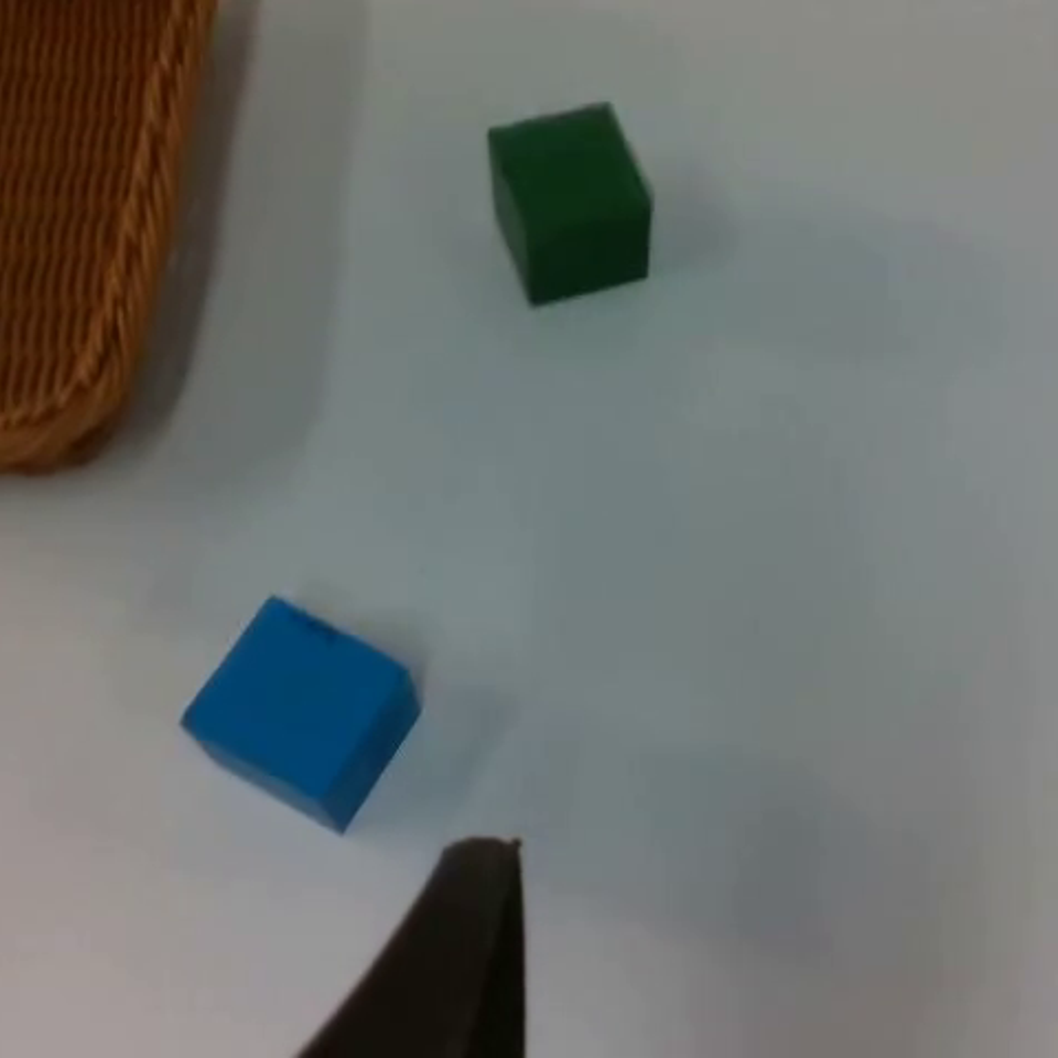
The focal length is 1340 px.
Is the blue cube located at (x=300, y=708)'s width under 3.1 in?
Yes.
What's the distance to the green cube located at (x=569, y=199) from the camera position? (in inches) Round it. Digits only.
19
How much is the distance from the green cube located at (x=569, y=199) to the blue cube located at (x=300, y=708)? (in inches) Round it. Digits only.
8
